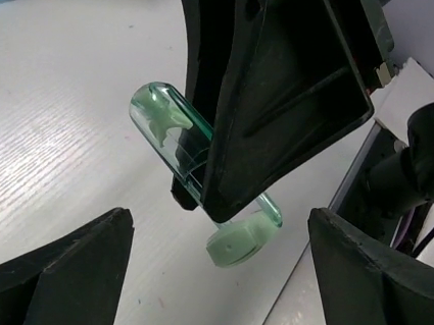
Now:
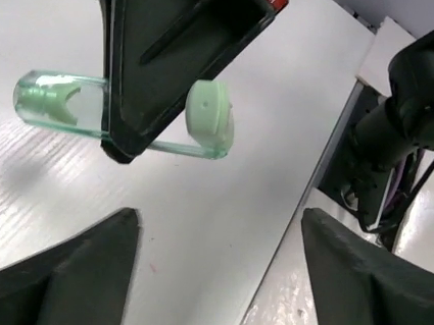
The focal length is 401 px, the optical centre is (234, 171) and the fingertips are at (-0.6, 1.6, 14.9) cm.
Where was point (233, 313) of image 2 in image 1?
out of view
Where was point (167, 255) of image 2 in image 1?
[176, 290]
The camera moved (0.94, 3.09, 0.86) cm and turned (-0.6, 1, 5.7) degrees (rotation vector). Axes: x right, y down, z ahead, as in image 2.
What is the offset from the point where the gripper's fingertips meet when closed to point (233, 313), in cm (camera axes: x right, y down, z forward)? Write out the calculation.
Same point in image 1: out of view, so can't triangulate
Depth: about 30.7 cm
Right of the camera = (x - centre x) * depth / focal length = (233 - 234) * 30.7 / 401 = -0.1 cm
Down from the camera = (y - centre y) * depth / focal length = (313 - 171) * 30.7 / 401 = 10.9 cm
Offset = (right, down, depth) - fingertips = (-0.1, 10.9, 30.7) - (-0.6, 1.6, 14.9) = (0.5, 9.3, 15.8) cm
Would the fingertips close on that exact spot? no
